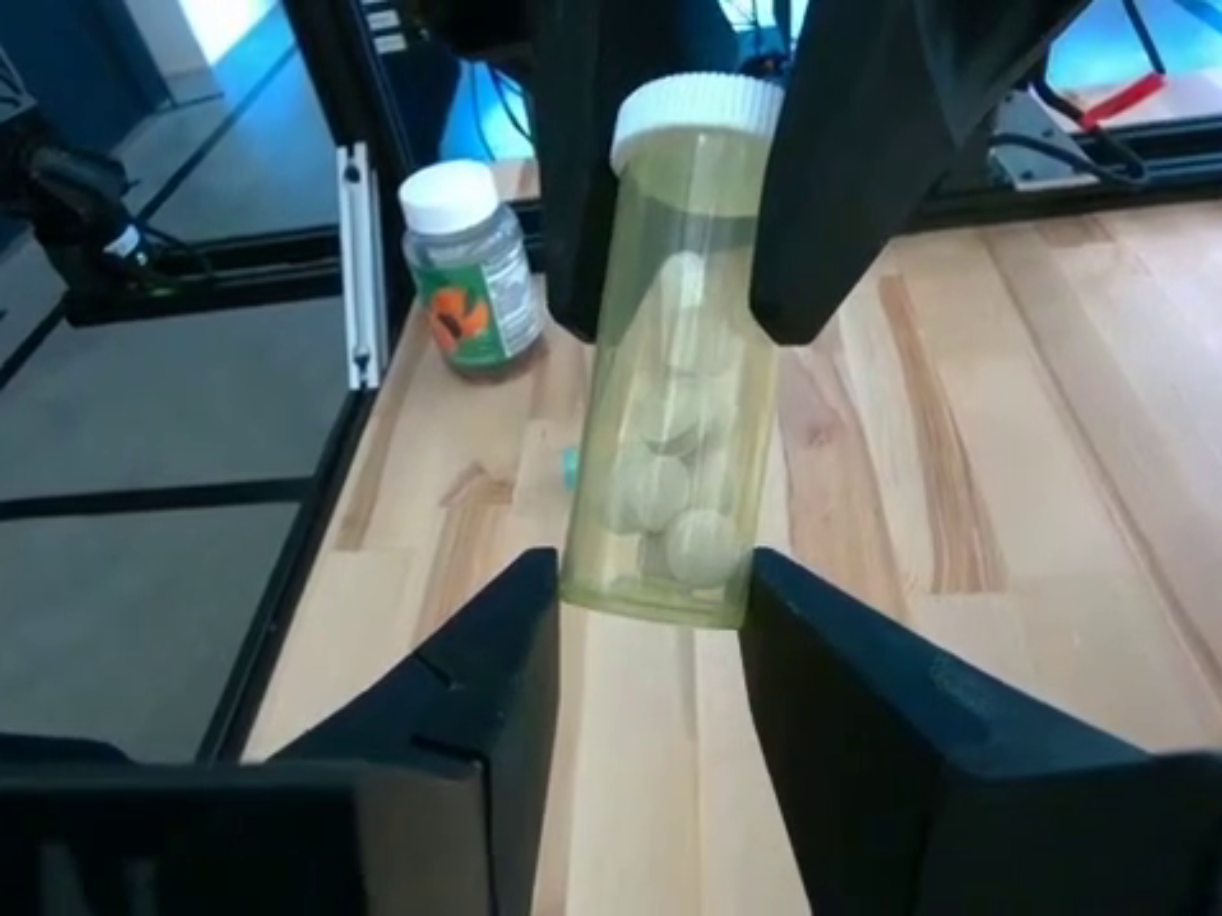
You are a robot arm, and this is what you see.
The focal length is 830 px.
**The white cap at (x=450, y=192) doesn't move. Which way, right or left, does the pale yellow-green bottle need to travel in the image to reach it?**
Left.

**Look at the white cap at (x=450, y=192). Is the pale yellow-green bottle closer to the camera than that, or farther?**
Closer.

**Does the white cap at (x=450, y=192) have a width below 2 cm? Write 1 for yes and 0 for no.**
0

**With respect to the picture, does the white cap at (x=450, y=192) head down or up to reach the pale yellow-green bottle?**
Down.

